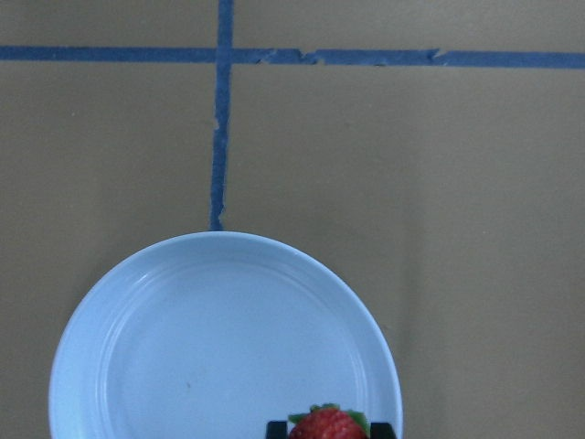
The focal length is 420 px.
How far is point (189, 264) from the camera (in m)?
0.256
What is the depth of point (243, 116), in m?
0.268
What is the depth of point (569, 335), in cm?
25.2
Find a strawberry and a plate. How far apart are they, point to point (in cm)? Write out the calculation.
Strawberry: pixel (327, 426), depth ≈ 14.7 cm
Plate: pixel (183, 348), depth ≈ 26.4 cm
Difference across the image ≈ 8.1 cm
Depth difference = 26.4 - 14.7 = 11.7 cm
Total distance = √(difference across the image² + depth difference²) = √(8.1² + 11.7²) = 14.2 cm
